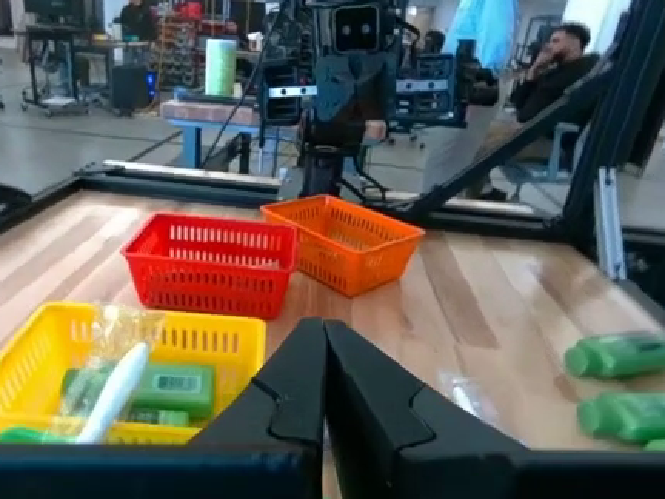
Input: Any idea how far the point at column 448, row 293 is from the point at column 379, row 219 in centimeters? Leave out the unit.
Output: 11.4
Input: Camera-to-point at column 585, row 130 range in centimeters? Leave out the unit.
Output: 71.3
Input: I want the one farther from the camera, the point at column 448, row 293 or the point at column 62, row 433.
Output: point at column 448, row 293
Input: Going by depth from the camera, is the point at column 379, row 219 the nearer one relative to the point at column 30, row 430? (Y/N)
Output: N
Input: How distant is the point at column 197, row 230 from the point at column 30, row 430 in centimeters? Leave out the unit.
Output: 31.7
